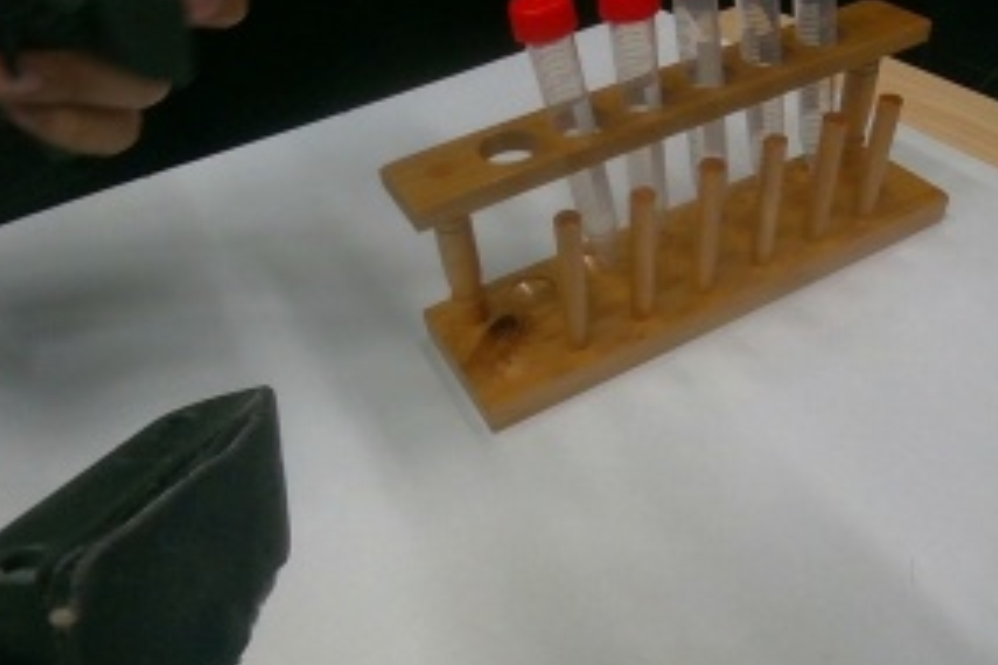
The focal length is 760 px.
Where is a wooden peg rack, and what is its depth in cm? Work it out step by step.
Pixel: (537, 330)
Opposite edges: (452, 293), (895, 127)
Apparent size = √((895 - 452)² + (293 - 127)²) = 473 px
Actual size ≈ 19.3 cm
Distance from the camera = focal length · actual size / apparent size = 760 · 19.3 / 473 = 31.0 cm
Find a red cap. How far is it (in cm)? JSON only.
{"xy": [544, 15], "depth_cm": 25.1}
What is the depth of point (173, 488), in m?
0.067
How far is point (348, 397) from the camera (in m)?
0.312
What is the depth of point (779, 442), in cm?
27.9
